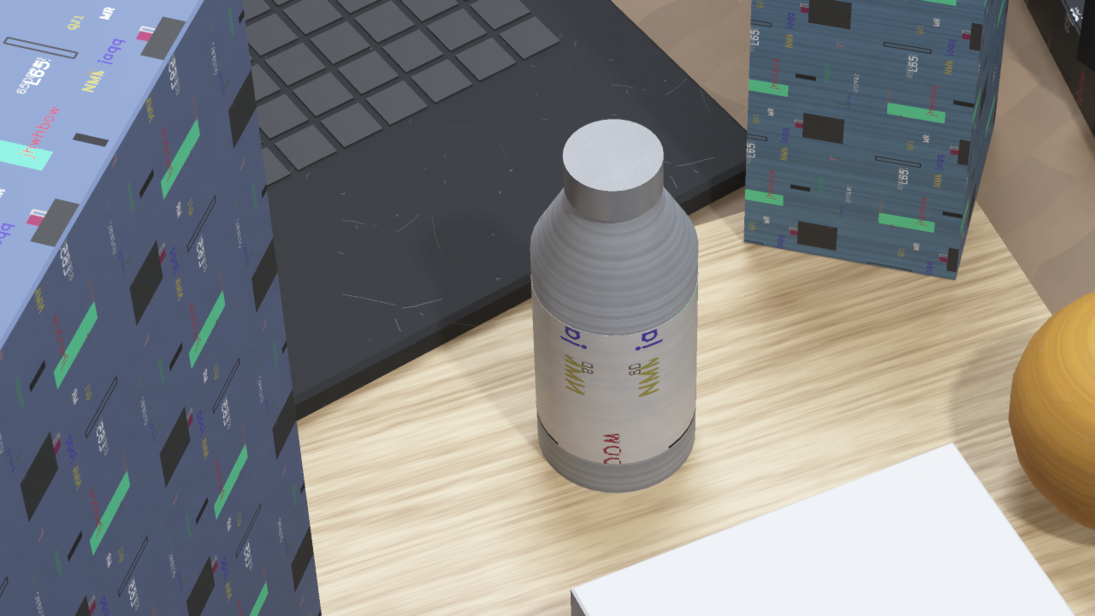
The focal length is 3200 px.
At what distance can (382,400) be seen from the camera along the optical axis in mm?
1060

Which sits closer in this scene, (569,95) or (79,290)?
(79,290)

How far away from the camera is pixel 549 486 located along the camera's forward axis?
1034 millimetres

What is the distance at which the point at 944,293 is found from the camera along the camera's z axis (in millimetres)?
1085

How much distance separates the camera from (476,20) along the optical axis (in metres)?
1.164

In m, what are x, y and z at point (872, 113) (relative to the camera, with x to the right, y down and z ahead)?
(0.106, -0.063, 1.041)

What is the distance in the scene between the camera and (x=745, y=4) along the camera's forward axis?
3.884 feet

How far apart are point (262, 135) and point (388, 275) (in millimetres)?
82

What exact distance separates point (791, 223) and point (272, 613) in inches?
10.40

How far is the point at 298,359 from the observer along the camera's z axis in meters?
1.058

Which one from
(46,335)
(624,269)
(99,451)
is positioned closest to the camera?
(46,335)

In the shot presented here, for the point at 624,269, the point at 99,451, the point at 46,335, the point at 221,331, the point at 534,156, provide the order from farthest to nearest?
the point at 534,156, the point at 624,269, the point at 221,331, the point at 99,451, the point at 46,335

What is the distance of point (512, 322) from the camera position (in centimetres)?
108.1

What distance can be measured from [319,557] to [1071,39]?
0.334 m

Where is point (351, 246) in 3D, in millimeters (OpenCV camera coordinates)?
(-67, -21, 1091)

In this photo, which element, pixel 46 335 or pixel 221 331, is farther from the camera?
pixel 221 331

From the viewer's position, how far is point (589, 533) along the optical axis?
3.349 feet

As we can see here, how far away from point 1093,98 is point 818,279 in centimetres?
12.4

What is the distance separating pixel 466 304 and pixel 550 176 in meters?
0.065

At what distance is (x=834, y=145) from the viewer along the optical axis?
1.056 m

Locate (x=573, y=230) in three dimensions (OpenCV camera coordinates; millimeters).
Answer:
(8, -23, 961)

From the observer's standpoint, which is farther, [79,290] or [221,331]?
[221,331]

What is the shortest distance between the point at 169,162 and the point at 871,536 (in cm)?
27.9
